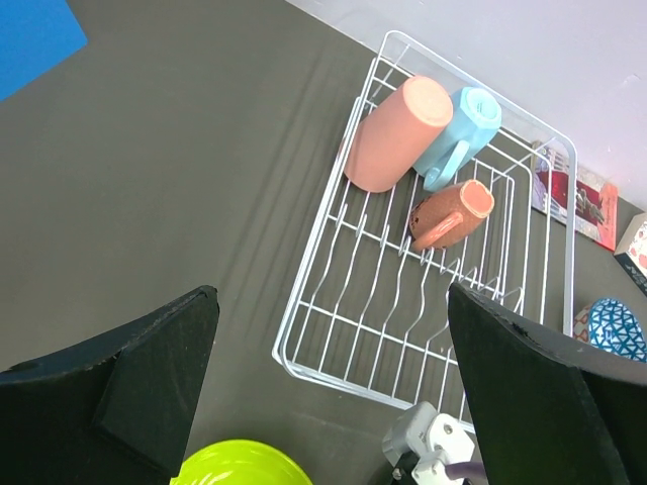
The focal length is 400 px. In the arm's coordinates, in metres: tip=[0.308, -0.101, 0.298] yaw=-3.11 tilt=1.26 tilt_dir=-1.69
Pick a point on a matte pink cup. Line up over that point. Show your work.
Matte pink cup: pixel (394, 135)
Going straight down, the gripper lands at: (216, 354)
Gap right in the picture: about 0.142 m
Gap up in the picture: about 0.214 m
Picture right, in the arm's axes = (cos(yaw), sin(yaw)) = (cos(-3.11), sin(-3.11)) = (-1.000, -0.032)
Picture up, in the arm's axes = (-sin(yaw), cos(yaw)) = (0.032, -1.000)
Move = gap right * picture right + gap up * picture up = 0.142 * (-1.000, -0.032) + 0.214 * (0.032, -1.000) = (-0.135, -0.219) m
New position = tip + move = (0.308, -0.101) + (-0.135, -0.219) = (0.173, -0.320) m
Distance to move = sqrt((-0.135)^2 + (-0.219)^2) = 0.257 m
Lined up to begin with (within 0.02 m)? 0.257 >= 0.02, so no
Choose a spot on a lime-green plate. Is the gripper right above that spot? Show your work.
Lime-green plate: pixel (235, 462)
Going straight down, the gripper lands at: (216, 354)
Gap right in the picture: about 0.024 m
Gap up in the picture: about -0.096 m
Picture right, in the arm's axes = (cos(yaw), sin(yaw)) = (cos(-3.11), sin(-3.11)) = (-1.000, -0.032)
Picture up, in the arm's axes = (-sin(yaw), cos(yaw)) = (0.032, -1.000)
Move = gap right * picture right + gap up * picture up = 0.024 * (-1.000, -0.032) + (-0.096) * (0.032, -1.000) = (-0.027, 0.095) m
New position = tip + move = (0.308, -0.101) + (-0.027, 0.095) = (0.281, -0.006) m
Distance to move = sqrt((-0.027)^2 + 0.095^2) = 0.099 m
Lined up (within 0.02 m)? 0.099 >= 0.02, so no
